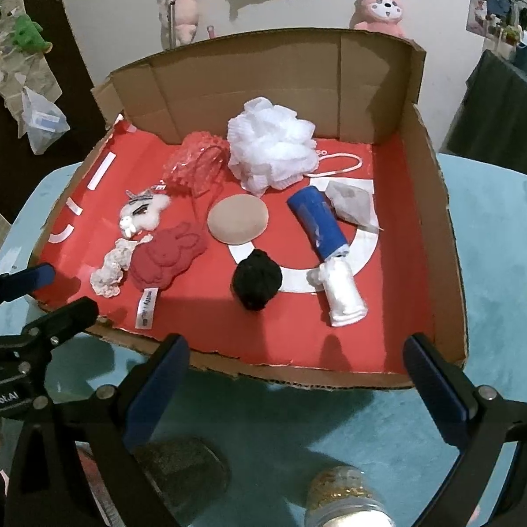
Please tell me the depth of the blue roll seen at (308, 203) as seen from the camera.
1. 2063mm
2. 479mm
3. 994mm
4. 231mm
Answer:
4
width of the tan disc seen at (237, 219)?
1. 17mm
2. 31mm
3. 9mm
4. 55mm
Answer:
4
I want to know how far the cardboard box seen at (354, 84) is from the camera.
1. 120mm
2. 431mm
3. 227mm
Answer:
3
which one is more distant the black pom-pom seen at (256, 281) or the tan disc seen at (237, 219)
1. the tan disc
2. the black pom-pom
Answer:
1
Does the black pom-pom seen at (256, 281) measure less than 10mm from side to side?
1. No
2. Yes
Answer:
1
